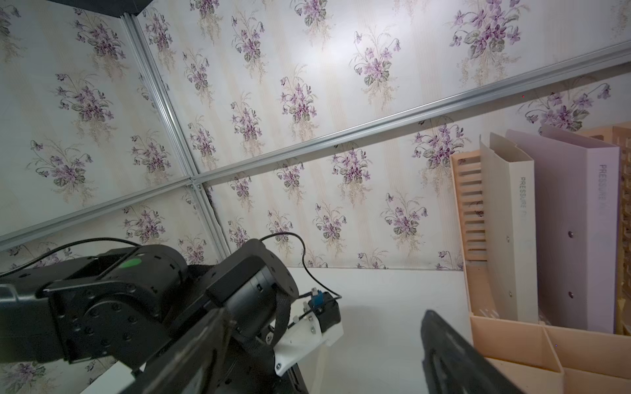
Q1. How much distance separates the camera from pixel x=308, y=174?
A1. Roughly 71.9 cm

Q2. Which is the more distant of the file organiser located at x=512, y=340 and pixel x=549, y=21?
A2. Pixel x=549, y=21

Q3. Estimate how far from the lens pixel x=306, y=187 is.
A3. Roughly 73.9 cm

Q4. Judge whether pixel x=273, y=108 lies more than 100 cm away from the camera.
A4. No

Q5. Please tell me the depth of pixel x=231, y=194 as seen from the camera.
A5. Roughly 90.0 cm

